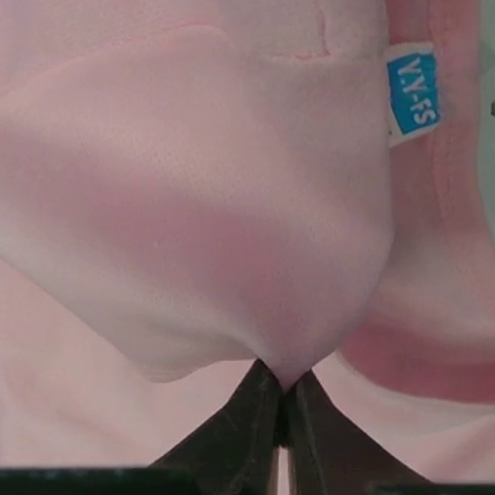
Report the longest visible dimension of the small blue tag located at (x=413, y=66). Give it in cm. 2.4 cm.
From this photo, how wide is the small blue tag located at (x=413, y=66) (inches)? 0.5 in.
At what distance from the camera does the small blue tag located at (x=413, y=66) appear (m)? 0.151 m.
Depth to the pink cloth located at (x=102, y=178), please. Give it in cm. 16.6 cm.
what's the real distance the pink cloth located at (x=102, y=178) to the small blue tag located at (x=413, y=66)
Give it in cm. 9.0 cm.
